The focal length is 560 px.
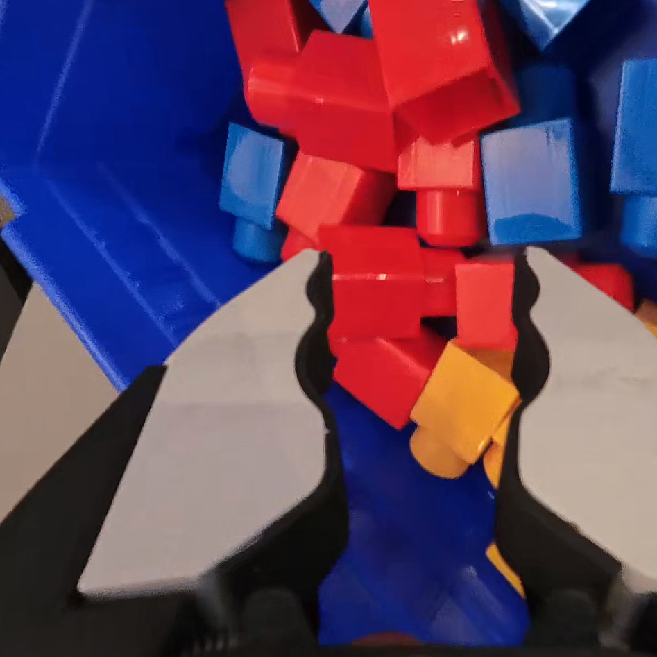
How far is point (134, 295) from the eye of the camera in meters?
0.231

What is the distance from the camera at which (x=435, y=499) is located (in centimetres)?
22.7

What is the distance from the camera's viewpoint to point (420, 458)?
224 millimetres

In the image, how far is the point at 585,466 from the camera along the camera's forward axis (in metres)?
0.070

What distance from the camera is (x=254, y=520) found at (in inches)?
2.80

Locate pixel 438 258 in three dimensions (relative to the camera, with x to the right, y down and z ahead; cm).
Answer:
(4.5, -2.7, 20.7)

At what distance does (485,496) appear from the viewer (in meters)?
0.238

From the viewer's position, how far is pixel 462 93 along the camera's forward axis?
15.1 centimetres

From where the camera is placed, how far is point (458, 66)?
14.3 cm

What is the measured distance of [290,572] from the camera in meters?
0.073
